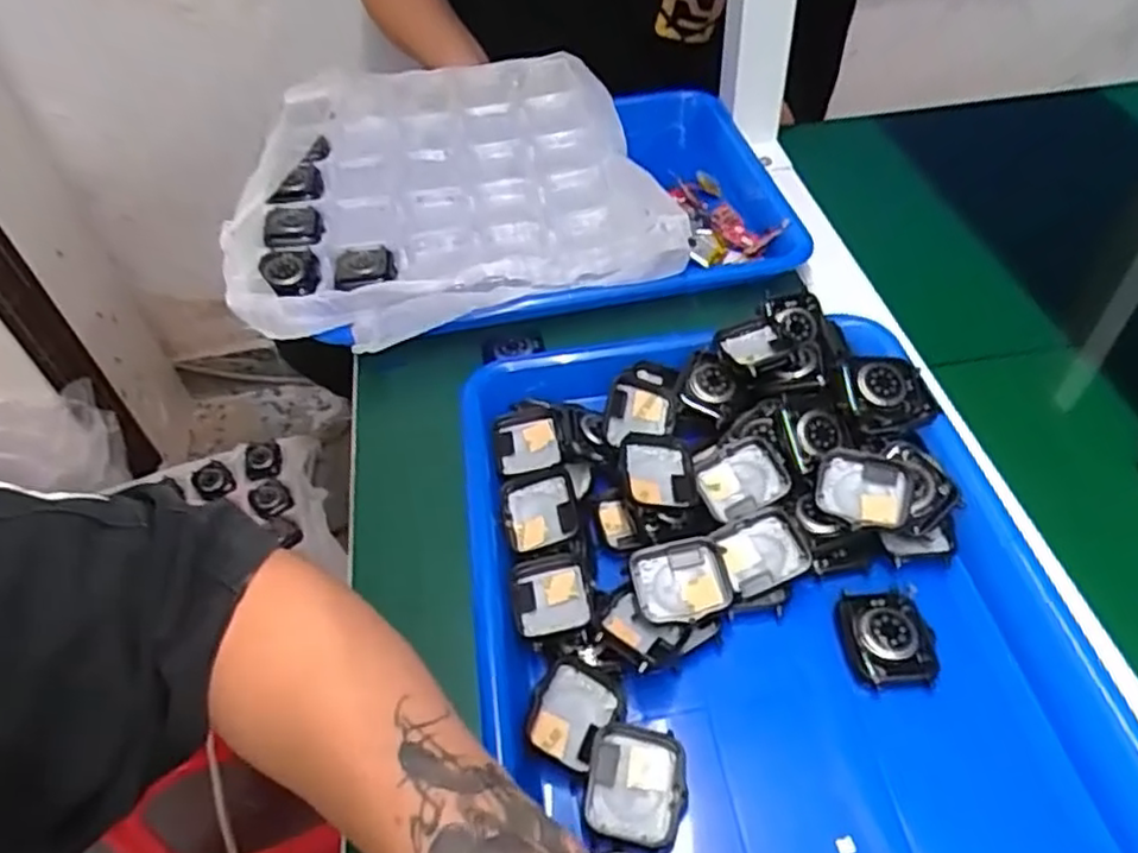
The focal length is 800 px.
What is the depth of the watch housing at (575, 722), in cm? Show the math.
Edge pixels: (604, 673), (548, 757)
True size ≈ 4.3 cm
Size in the image = √((604 − 548)² + (757 − 673)²) = 101 px
Depth = focal length × true size ÷ size in the image = 800 × 4.3 ÷ 101 = 34.1 cm
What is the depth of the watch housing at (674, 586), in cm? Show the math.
Edge pixels: (635, 597), (726, 570)
True size ≈ 4.3 cm
Size in the image = √((726 − 635)² + (597 − 570)²) = 95 px
Depth = focal length × true size ÷ size in the image = 800 × 4.3 ÷ 95 = 36.2 cm
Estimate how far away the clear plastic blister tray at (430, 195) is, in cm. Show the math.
Edge pixels: (226, 302), (661, 186)
True size ≈ 34.3 cm
Size in the image = √((661 − 226)² + (302 − 186)²) = 450 px
Depth = focal length × true size ÷ size in the image = 800 × 34.3 ÷ 450 = 61.0 cm
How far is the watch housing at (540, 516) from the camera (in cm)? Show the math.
Edge pixels: (503, 522), (578, 501)
True size ≈ 3.9 cm
Size in the image = √((578 − 503)² + (522 − 501)²) = 78 px
Depth = focal length × true size ÷ size in the image = 800 × 3.9 ÷ 78 = 40.0 cm
